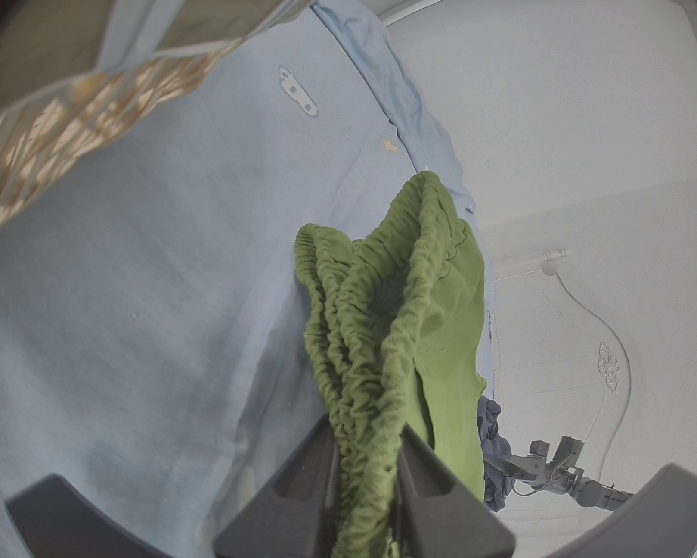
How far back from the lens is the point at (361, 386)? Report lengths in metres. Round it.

0.07 metres

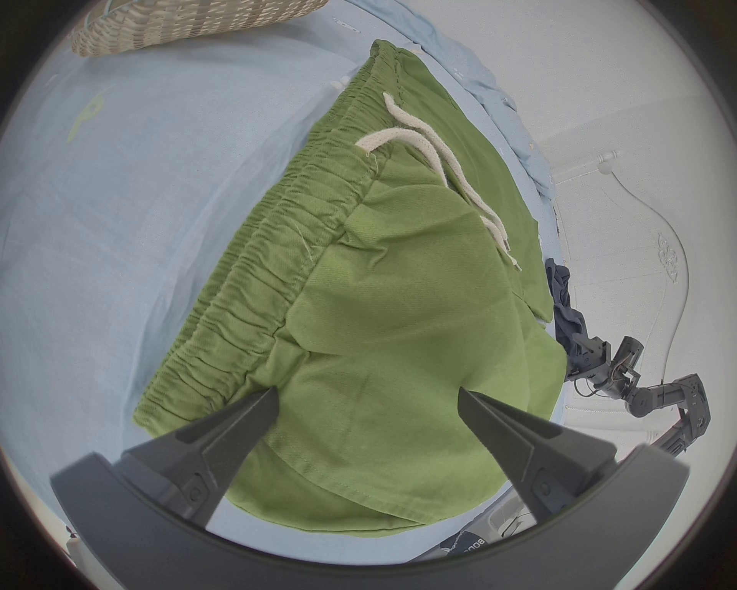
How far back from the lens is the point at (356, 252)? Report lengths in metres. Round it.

0.08 metres

